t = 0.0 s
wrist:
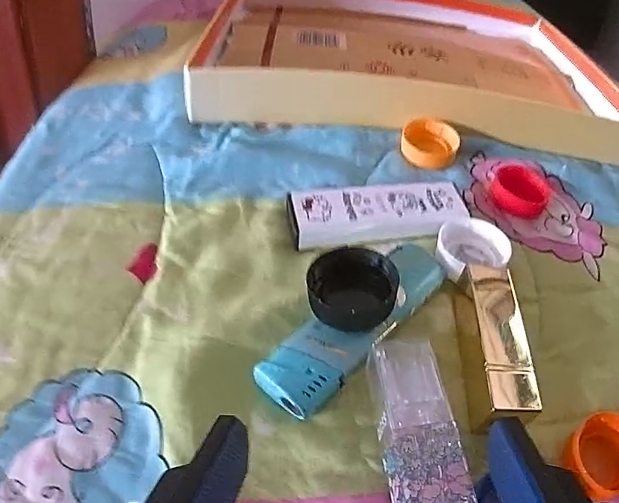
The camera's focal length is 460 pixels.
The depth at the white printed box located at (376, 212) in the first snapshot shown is 191 millimetres.
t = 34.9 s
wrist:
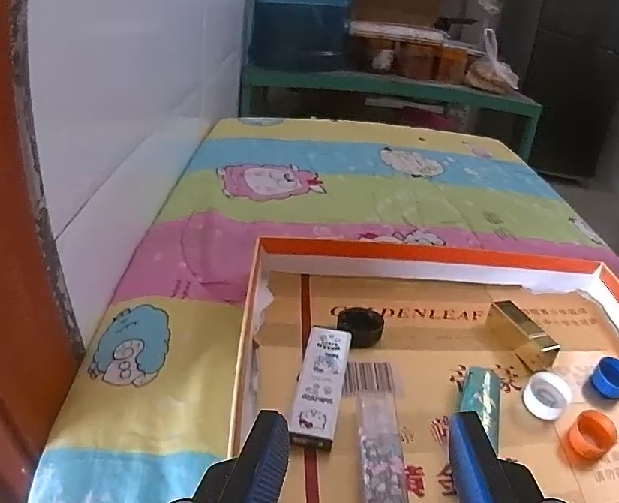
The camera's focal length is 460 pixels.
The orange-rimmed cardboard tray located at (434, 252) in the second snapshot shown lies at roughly 349 millimetres from the camera.
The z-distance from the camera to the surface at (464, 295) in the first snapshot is 165 millimetres.
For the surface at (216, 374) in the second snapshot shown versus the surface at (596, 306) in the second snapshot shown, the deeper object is the surface at (596, 306) in the second snapshot shown.
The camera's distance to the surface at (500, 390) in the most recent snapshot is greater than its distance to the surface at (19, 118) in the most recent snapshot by 64 millimetres.
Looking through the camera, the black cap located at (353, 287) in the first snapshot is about 157 millimetres away.
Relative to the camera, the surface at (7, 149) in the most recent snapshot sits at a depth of 188 millimetres.
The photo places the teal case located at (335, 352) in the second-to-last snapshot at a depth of 145 millimetres.
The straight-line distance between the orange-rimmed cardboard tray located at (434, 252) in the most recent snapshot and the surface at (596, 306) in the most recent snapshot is 154 millimetres.
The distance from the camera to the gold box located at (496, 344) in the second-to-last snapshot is 139 millimetres.
